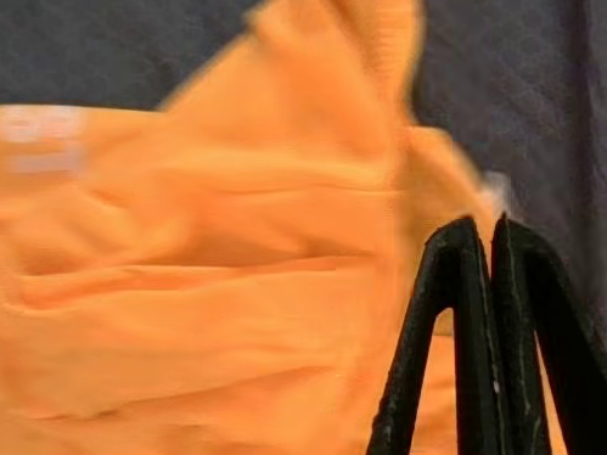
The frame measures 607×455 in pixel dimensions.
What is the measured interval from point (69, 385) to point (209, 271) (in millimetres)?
59

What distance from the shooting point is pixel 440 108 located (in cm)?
26.3

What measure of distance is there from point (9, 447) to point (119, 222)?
0.285 ft

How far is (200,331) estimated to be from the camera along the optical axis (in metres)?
0.243

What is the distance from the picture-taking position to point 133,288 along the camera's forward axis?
0.844 ft

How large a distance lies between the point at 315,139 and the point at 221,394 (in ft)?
0.276

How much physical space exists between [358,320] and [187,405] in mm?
62

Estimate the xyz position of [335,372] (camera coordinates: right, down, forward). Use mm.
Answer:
(10, 44, 239)

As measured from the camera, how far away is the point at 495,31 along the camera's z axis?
260mm

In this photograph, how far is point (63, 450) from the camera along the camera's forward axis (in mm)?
272

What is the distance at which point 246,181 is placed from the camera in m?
0.246

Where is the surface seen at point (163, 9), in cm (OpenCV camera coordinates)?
(-4.7, -7.5, 28.4)

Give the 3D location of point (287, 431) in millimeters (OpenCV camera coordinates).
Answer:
(-4, 64, 246)

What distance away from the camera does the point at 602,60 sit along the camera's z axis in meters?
0.251

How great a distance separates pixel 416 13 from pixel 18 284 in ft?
0.517

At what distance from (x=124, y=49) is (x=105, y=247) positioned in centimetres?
7.2

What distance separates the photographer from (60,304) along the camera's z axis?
262 mm

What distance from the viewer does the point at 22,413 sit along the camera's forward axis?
271mm
